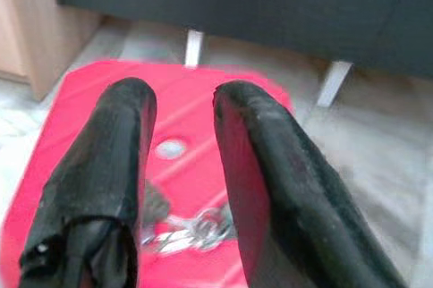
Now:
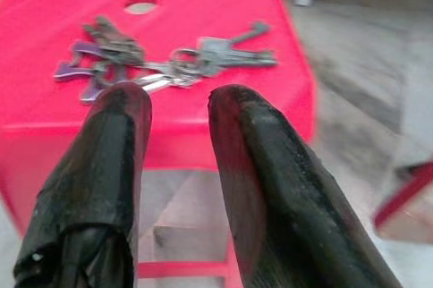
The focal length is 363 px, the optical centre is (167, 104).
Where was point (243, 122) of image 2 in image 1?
on the gripper
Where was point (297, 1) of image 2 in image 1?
[319, 102]
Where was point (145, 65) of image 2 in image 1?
[169, 220]
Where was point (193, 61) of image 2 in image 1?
[218, 221]
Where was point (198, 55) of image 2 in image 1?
[223, 217]
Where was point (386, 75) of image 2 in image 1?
[404, 190]
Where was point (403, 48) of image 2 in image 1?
[423, 163]
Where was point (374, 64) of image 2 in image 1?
[392, 177]
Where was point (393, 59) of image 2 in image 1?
[411, 173]
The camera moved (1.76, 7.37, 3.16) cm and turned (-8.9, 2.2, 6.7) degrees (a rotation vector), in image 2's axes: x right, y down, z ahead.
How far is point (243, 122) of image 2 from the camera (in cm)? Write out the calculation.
Same point in image 1: it moves with the camera, so can't triangulate
Depth by eye ≈ 7.1 cm
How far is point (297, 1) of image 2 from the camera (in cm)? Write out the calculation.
Same point in image 1: (319, 102)
Lens distortion: small
Without the rotation = (319, 102) rotated by (8.9, -2.2, -6.7) degrees = (301, 29)
Disparity in y = 29 - 1 = 28 px
Pixels from centre = 29 - 104 = -75 px
Depth = (focal length * move down - pixels from centre * move ahead) / disparity = (363 * 7.37 - (-75) * 3.16) / 28 = (2675.31 - (-237)) / 28 = 2912.31 / 28 = 104.0 cm
